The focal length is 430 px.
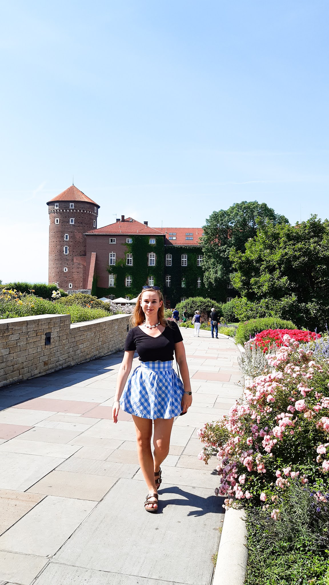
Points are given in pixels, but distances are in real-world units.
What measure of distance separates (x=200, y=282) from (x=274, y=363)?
54003 mm

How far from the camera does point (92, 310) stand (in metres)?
15.8

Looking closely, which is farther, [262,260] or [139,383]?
[262,260]

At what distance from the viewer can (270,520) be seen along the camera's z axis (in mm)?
2973

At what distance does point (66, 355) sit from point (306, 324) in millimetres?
12100

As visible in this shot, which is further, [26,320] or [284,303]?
[284,303]

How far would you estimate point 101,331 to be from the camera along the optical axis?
13.4 meters

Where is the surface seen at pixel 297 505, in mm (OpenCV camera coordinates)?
(863, 1380, 2766)

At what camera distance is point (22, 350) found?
27.6ft

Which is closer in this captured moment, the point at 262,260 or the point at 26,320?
the point at 26,320

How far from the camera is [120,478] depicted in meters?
4.05

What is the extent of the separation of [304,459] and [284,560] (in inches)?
30.5

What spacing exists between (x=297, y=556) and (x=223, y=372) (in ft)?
28.7

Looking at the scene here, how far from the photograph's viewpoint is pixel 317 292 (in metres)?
19.0

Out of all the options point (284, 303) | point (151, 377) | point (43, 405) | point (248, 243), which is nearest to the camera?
point (151, 377)

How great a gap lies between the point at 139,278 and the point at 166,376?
181 ft

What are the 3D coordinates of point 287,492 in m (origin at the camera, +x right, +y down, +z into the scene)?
(0.87, 1.42, 3.03)

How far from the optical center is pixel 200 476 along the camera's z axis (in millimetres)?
4223

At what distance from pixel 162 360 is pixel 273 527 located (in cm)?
142

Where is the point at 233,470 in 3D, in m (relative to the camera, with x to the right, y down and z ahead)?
(0.57, 1.47, 3.54)

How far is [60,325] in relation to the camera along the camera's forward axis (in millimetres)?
10117

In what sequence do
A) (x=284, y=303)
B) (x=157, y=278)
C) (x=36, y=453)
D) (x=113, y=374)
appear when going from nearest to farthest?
(x=36, y=453) → (x=113, y=374) → (x=284, y=303) → (x=157, y=278)

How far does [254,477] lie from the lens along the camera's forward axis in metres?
3.42
